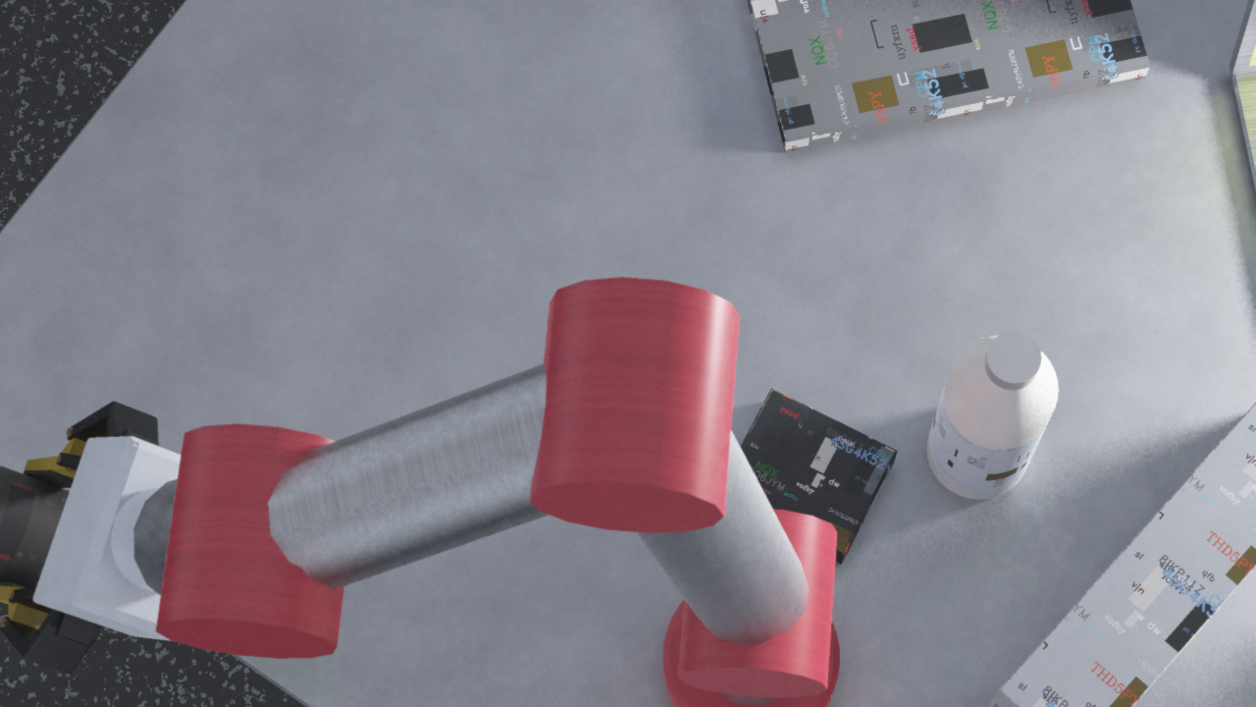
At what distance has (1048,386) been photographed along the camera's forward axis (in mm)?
1490

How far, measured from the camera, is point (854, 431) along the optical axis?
160.4 centimetres

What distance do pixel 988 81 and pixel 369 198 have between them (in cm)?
40.0

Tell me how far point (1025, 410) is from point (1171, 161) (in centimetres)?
28.3

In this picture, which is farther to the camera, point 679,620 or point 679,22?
point 679,22

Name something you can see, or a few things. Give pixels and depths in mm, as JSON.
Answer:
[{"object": "box", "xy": [816, 465], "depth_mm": 1598}]

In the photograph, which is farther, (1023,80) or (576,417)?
(1023,80)

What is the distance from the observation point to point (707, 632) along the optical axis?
54.81 inches

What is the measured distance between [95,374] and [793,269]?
441mm

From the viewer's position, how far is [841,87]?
168.2 cm

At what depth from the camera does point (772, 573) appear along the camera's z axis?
1.30 metres

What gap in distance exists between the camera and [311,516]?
1123 mm

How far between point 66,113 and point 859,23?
3.219ft

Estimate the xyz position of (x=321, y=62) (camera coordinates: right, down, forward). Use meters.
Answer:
(-0.199, -0.188, 1.716)

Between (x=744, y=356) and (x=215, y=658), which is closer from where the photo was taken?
(x=744, y=356)

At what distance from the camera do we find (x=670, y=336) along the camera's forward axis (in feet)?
3.50

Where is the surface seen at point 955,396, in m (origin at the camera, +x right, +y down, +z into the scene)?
(0.185, 0.024, 1.498)

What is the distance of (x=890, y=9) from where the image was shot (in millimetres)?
1698
